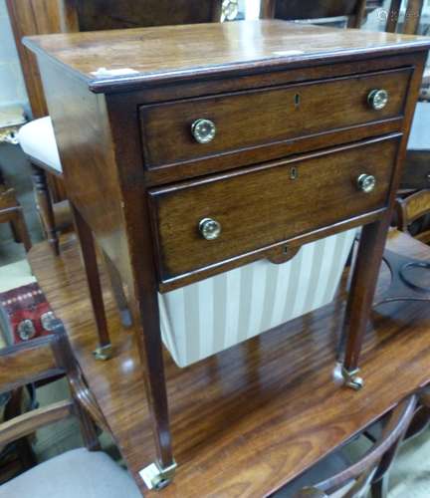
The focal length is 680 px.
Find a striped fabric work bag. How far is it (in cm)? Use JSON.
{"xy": [250, 299], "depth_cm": 129.9}
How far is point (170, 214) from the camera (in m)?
0.98
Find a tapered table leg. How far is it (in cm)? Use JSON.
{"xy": [362, 296], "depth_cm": 127.1}
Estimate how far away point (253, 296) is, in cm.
130.0
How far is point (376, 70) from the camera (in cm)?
104.0
